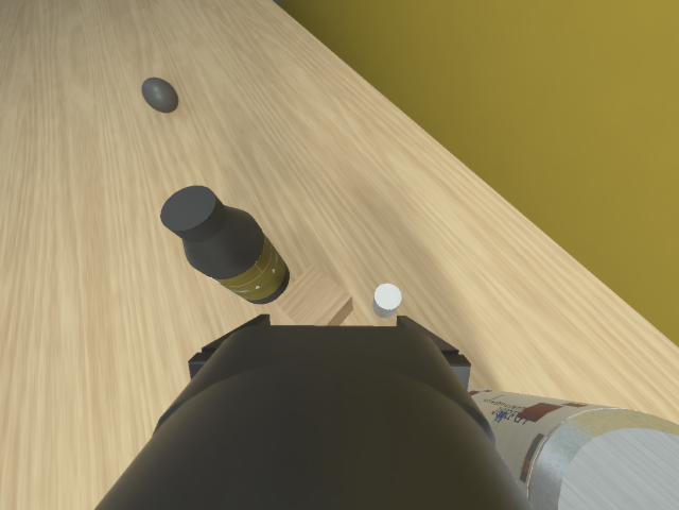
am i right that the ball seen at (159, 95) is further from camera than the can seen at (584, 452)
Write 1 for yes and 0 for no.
1

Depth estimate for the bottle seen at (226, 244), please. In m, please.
0.140 meters

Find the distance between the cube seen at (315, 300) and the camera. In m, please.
0.172 meters

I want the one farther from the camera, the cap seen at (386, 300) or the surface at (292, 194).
the surface at (292, 194)

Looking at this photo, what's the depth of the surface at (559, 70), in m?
0.382 meters

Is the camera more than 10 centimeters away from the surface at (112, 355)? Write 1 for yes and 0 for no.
1

